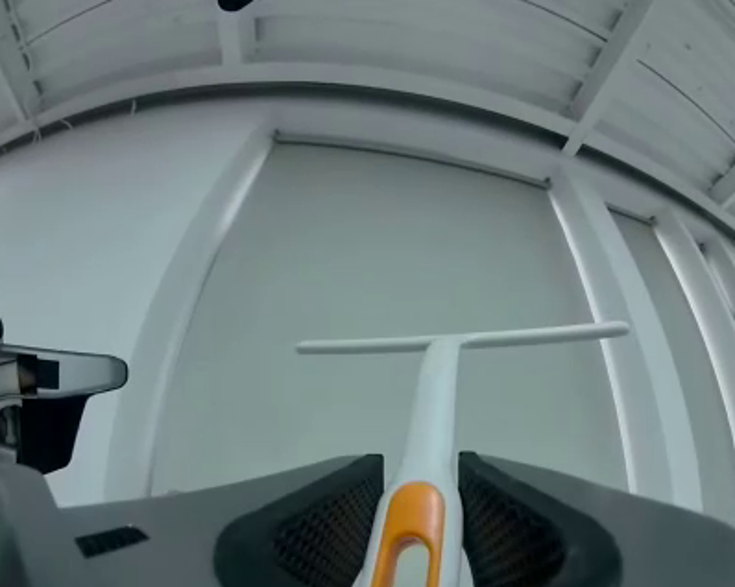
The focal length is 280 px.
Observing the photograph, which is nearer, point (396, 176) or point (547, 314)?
point (547, 314)

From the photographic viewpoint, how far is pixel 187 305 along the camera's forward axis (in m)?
0.824

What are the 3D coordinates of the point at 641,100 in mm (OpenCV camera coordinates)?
(1536, -1217, 999)

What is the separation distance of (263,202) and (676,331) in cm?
207.0

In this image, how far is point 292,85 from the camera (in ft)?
4.493

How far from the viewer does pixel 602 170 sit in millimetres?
1251

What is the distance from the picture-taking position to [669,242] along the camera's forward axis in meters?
1.202

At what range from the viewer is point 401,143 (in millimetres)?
1334

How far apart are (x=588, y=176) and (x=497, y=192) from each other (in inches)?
24.65

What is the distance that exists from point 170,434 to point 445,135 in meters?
1.596

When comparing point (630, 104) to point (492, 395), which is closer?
point (492, 395)

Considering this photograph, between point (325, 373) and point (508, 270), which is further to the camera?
point (508, 270)

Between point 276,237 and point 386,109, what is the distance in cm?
85.7

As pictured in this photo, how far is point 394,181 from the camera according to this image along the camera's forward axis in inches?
48.08

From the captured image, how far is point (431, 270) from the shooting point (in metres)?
0.965

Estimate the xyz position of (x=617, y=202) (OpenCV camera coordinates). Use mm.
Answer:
(1560, -634, 1322)

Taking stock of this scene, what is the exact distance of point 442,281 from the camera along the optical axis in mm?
943

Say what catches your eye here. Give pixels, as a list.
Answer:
- squeegee [433, 395]
